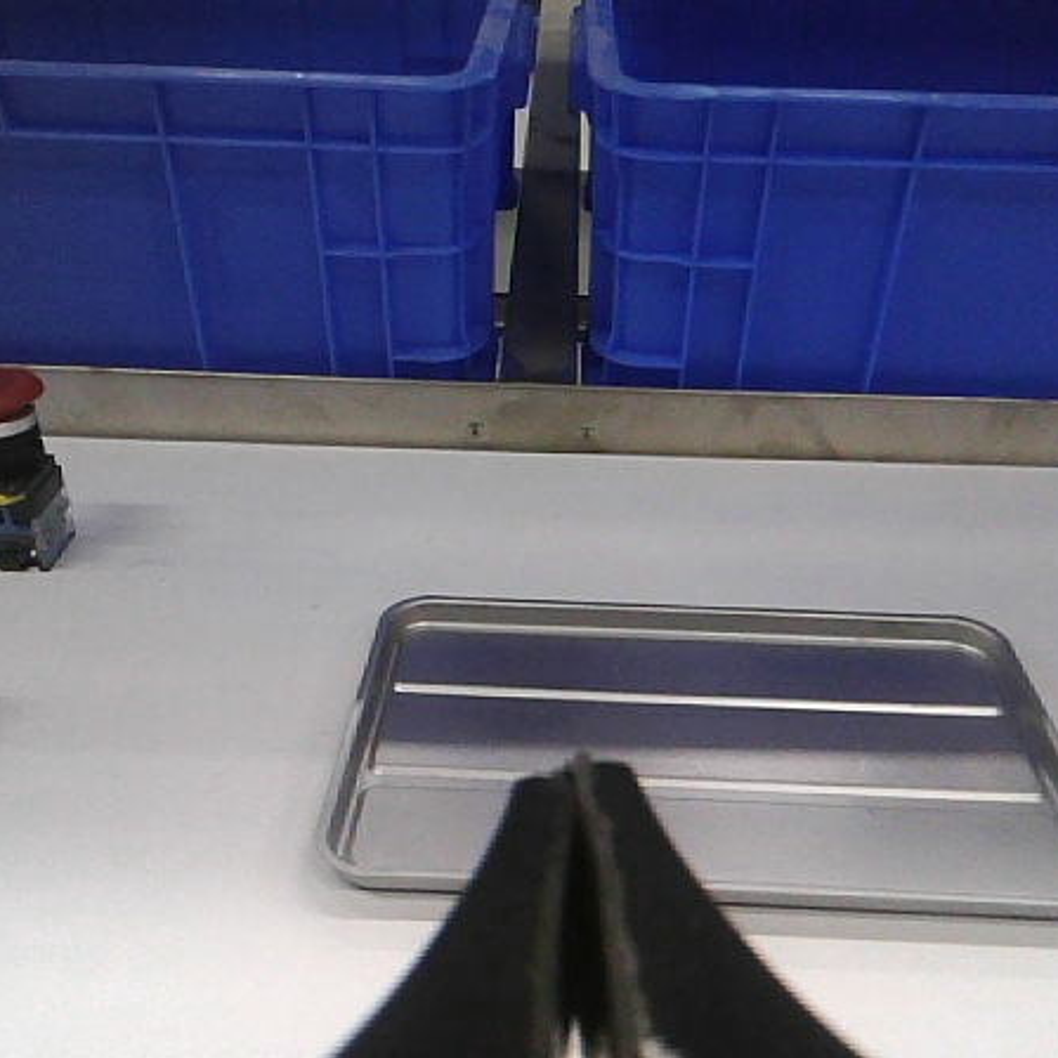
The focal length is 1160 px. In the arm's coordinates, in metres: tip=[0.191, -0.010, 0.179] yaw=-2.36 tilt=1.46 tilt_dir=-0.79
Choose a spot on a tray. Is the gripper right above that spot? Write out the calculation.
Tray: at (832, 761)
Going straight down, the gripper lands: below the image
Offset right in the image ≈ 0.093 m
Offset up in the image ≈ 0.225 m
Image right, in the arm's axes = (cos(yaw), sin(yaw)) = (cos(-2.36), sin(-2.36)) = (-0.710, -0.704)
Image up, in the arm's axes = (-sin(yaw), cos(yaw)) = (0.704, -0.710)
Move = offset right × image right + offset up × image up = 0.093 × (-0.710, -0.704) + 0.225 × (0.704, -0.710) = (0.092, -0.225) m
Goal = tip + move = (0.191, -0.010) + (0.092, -0.225) = (0.283, -0.235) m
Distance to move = √(0.092² + (-0.225)²) = 0.243 m
Lined up (within 0.02 m)? 0.243 ≥ 0.02, so no
